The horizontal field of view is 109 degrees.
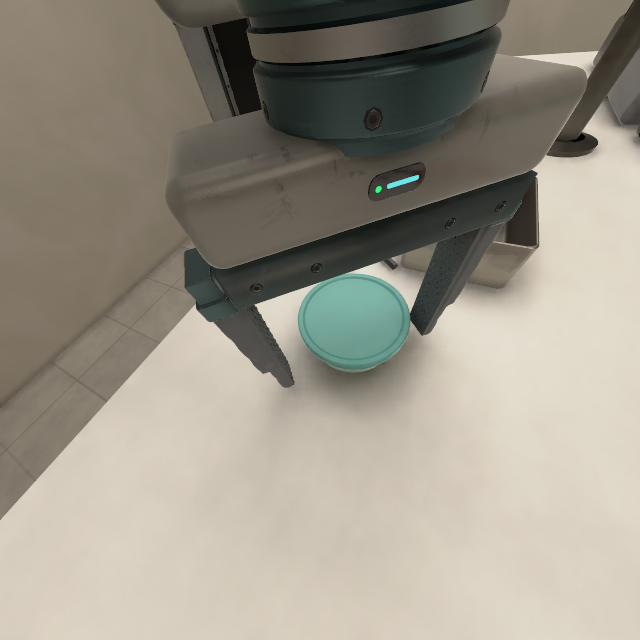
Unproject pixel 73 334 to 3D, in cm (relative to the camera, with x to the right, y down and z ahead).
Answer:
(-134.1, 7.9, 122.7)

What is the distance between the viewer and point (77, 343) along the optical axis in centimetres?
123.0

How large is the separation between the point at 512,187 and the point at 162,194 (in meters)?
1.846

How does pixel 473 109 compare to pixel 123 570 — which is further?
pixel 123 570

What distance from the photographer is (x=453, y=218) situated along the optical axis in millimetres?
91

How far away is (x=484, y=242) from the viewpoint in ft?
0.425

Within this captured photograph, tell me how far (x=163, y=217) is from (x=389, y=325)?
177.9cm

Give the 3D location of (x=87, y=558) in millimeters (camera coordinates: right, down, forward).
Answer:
(-177, 181, 171)

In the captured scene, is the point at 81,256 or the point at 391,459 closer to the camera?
the point at 391,459

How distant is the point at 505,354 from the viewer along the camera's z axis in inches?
8.63

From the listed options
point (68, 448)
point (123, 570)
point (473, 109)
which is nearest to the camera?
point (473, 109)

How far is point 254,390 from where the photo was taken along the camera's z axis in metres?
0.228

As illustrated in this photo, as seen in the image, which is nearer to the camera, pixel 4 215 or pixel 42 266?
pixel 4 215

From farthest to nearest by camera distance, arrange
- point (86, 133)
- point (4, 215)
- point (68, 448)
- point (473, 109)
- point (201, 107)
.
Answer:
point (201, 107)
point (86, 133)
point (4, 215)
point (68, 448)
point (473, 109)

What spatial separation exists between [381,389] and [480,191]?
0.173 m

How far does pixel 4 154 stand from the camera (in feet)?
2.870

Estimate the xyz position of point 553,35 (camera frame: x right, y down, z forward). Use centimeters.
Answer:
(128.3, -156.3, 123.9)

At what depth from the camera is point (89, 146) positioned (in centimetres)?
107.0

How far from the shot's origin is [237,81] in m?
0.586

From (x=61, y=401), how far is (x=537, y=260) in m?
1.720

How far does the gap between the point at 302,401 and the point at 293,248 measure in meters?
0.173

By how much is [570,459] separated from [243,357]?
0.961 ft

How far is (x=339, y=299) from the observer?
0.737 feet
